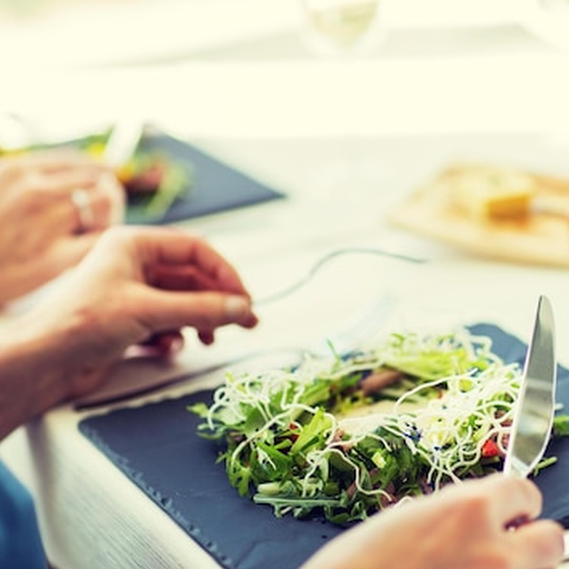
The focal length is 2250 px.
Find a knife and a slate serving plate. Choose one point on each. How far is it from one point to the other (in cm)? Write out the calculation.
Knife: at (534, 398), depth ≈ 110.0 cm
Slate serving plate: at (281, 545), depth ≈ 106.5 cm
Difference in the image plane ≈ 14.0 cm
Depth difference = 110.0 - 106.5 = 3.5 cm
Total distance = √(difference in the image plane² + depth difference²) = √(14.0² + 3.5²) = 14.4 cm
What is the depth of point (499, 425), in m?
1.128
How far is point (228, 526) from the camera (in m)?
1.089
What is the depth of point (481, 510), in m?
0.972
